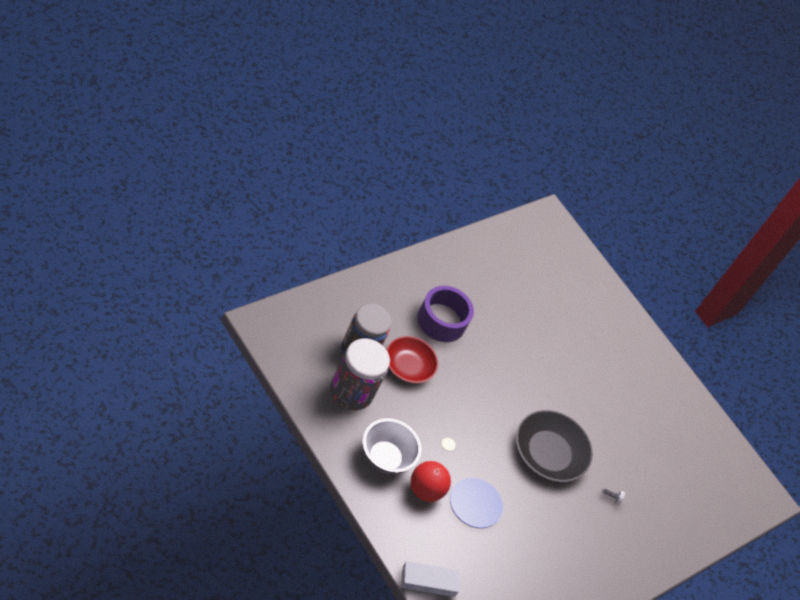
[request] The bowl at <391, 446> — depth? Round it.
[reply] 2.4 m.
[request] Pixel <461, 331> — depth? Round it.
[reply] 2.5 m.
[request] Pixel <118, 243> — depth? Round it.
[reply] 3.5 m.
